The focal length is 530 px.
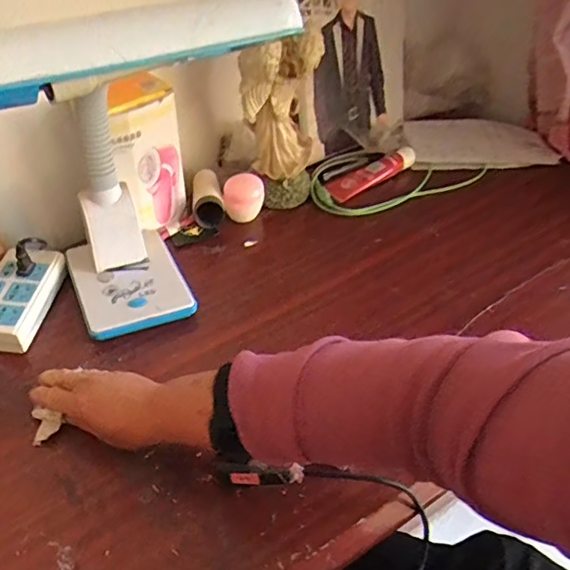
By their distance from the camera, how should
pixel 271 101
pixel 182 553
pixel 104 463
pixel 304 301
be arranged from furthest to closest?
pixel 271 101
pixel 304 301
pixel 104 463
pixel 182 553

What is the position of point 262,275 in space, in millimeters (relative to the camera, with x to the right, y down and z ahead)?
(-35, -6, 704)

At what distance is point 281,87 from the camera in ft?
2.414

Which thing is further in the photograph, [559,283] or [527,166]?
[527,166]

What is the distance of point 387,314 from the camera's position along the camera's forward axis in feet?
2.133

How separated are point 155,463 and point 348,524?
0.607 feet

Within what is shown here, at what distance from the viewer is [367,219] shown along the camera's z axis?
0.776m

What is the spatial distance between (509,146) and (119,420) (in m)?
0.763

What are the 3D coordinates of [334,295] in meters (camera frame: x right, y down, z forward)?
(0.053, 0.020, 0.667)

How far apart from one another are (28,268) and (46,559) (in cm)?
36.5

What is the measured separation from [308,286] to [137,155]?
0.854ft

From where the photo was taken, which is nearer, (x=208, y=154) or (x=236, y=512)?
(x=236, y=512)

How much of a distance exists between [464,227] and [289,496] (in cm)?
45.1

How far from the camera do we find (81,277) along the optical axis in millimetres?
635

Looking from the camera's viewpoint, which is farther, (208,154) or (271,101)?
(208,154)

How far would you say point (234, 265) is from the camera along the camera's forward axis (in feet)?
2.353

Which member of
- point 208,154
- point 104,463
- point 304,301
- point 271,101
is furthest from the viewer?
point 208,154

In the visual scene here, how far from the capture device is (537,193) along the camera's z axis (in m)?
0.800

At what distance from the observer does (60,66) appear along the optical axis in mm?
352

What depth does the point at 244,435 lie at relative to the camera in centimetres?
38.2

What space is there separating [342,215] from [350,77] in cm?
23.4

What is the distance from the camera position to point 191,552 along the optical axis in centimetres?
40.0

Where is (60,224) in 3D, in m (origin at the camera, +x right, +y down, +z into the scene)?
(-0.315, -0.081, 0.727)
